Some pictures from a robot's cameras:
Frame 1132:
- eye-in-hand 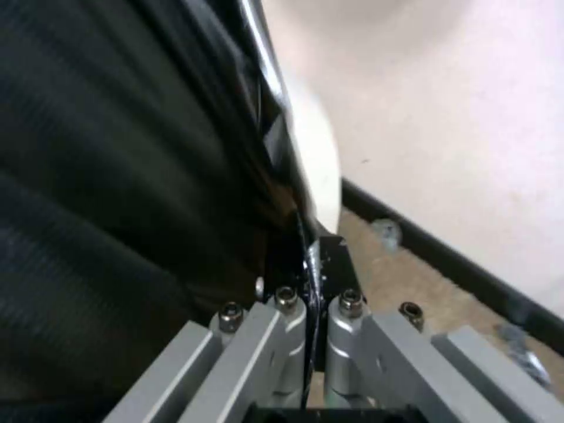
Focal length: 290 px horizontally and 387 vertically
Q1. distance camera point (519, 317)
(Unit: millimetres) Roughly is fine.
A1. 476

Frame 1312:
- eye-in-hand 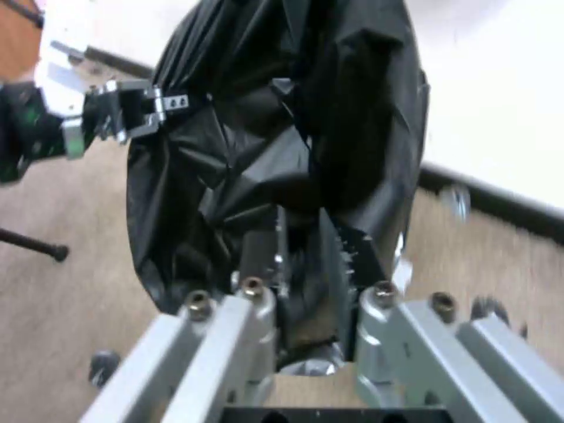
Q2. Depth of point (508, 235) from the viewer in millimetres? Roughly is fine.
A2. 555

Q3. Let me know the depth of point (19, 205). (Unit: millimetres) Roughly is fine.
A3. 884

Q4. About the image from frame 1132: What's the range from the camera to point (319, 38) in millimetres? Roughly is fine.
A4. 428

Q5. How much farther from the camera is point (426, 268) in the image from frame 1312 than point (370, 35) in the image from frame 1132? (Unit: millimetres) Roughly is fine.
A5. 177

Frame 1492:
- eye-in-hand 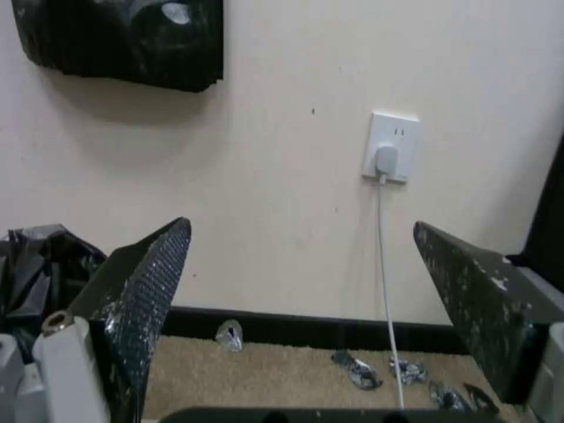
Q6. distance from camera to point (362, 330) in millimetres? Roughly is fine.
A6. 609

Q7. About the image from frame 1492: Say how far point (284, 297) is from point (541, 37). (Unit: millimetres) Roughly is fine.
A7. 548

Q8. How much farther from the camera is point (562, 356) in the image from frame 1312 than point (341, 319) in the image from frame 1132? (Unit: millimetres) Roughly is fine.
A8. 358

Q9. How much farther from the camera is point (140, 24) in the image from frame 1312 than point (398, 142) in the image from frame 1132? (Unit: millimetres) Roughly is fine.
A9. 449

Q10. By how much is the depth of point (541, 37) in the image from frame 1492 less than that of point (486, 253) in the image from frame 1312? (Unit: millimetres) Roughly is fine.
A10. 99

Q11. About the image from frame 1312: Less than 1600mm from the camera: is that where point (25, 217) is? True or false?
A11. True

